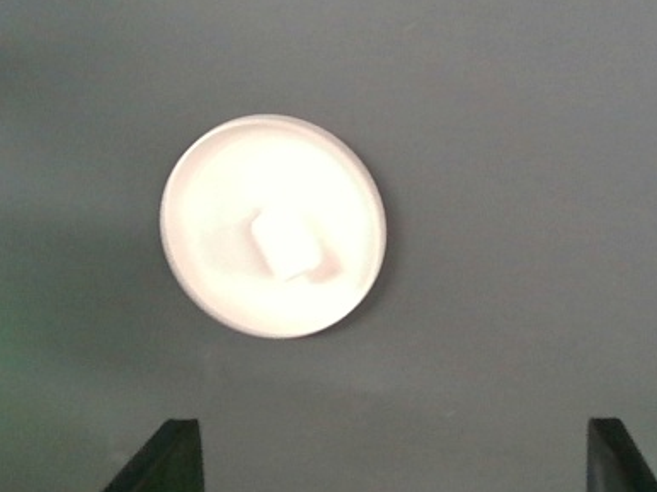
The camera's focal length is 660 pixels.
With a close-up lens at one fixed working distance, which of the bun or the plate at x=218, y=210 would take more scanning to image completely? the plate
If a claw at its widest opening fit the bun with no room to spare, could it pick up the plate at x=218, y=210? no
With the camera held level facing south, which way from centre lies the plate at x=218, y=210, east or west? east
